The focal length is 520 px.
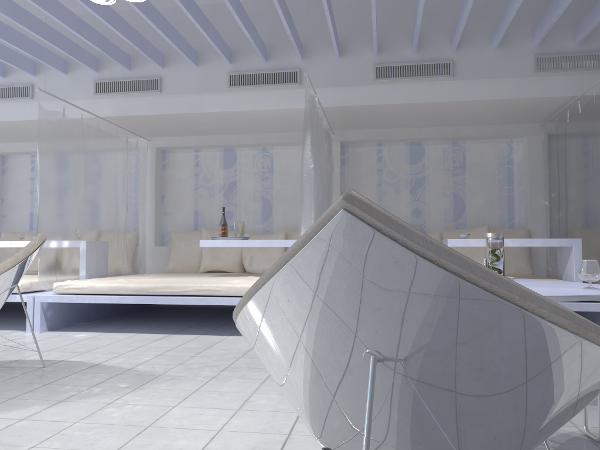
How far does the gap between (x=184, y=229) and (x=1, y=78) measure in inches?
98.5

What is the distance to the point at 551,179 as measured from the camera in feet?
16.9

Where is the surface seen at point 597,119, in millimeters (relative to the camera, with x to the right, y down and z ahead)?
(2300, -812, 4012)

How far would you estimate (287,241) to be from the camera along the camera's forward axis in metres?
4.65

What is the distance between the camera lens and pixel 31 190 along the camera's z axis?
21.8 feet

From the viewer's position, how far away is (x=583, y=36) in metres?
4.39

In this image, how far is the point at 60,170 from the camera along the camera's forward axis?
4.51m

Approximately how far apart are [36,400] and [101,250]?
9.92 feet

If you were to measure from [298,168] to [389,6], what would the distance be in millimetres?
2059

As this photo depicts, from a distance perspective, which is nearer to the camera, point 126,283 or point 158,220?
point 126,283

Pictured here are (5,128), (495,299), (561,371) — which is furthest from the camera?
(5,128)

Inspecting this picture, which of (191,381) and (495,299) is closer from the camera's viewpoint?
(495,299)

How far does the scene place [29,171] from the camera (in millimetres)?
6675

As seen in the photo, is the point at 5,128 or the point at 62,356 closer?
the point at 62,356

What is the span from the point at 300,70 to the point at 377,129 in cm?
127

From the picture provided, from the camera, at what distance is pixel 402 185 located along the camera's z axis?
5.92 metres

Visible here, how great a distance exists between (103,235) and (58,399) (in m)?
3.09

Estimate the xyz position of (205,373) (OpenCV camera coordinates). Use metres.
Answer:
(-0.50, 0.79, 2.78)

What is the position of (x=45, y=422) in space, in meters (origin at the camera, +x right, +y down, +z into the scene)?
(-0.97, 0.76, 1.99)

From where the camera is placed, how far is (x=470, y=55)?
15.4 ft

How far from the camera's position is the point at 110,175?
532 cm

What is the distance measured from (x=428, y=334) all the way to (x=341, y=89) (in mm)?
4249

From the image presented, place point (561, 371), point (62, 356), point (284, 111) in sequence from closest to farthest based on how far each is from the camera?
point (561, 371) < point (62, 356) < point (284, 111)
